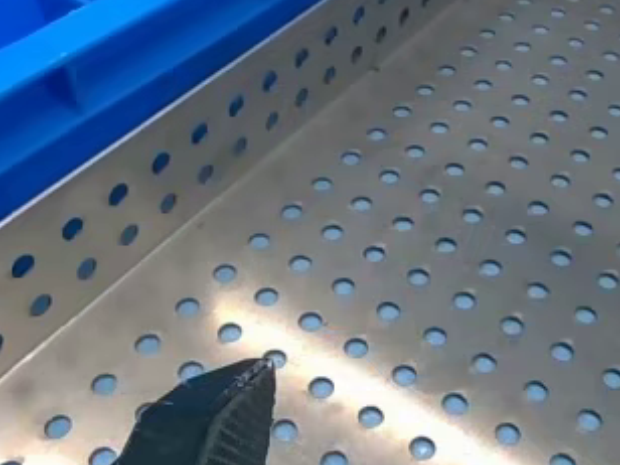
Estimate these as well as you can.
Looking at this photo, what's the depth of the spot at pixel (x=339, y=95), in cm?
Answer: 29.8 cm.
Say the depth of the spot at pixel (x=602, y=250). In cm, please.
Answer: 24.6 cm.
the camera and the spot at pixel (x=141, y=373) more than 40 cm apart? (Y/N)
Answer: N.
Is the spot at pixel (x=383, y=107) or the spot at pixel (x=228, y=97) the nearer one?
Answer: The spot at pixel (x=228, y=97).
